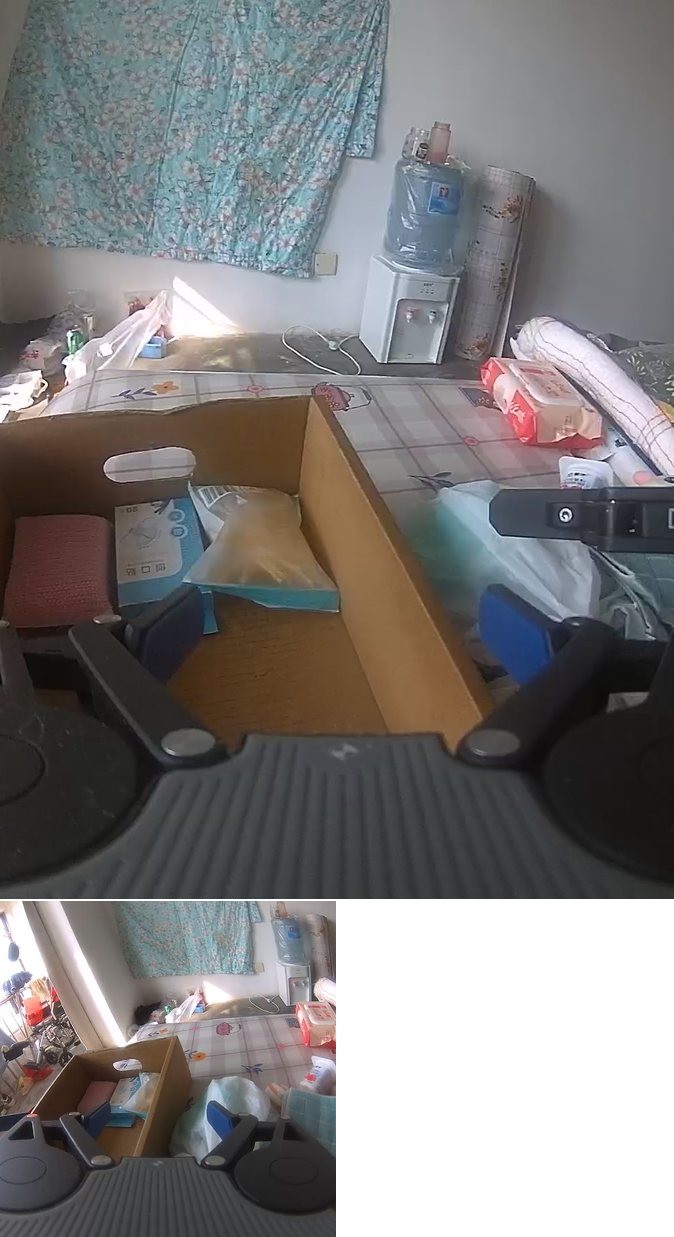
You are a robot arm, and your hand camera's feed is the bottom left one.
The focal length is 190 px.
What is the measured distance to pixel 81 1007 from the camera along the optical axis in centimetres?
157.2

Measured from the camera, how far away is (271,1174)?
4.8 cm

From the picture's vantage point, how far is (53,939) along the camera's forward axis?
1.146 meters

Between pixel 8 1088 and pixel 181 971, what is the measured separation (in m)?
2.381

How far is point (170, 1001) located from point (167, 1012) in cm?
16.3

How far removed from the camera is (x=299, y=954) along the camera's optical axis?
105.8cm

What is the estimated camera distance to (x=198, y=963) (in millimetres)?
1590

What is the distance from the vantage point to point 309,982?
116.2cm

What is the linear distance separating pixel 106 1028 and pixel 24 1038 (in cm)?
134.1

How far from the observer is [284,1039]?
1.442 ft

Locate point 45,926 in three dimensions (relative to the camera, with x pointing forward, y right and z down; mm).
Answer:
(1055, -1029, -1203)

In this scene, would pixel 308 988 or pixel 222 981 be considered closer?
pixel 308 988

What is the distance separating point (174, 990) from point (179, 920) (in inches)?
28.32

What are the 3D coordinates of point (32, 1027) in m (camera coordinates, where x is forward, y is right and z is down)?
(1.845, -1.604, -0.472)

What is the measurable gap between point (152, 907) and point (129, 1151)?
186.8 centimetres

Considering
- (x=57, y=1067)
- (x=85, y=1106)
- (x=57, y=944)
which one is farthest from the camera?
(x=57, y=1067)

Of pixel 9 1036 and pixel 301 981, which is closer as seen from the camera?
pixel 301 981

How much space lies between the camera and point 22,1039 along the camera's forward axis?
1979mm

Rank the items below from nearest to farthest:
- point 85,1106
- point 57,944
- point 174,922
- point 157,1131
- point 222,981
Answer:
point 157,1131 < point 85,1106 < point 57,944 < point 174,922 < point 222,981

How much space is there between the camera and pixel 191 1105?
1.264 feet

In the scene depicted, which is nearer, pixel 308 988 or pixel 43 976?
pixel 308 988

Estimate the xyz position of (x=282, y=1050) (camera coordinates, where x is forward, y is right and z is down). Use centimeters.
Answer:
(41.8, 28.3, -4.3)

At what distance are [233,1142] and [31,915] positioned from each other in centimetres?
192.2
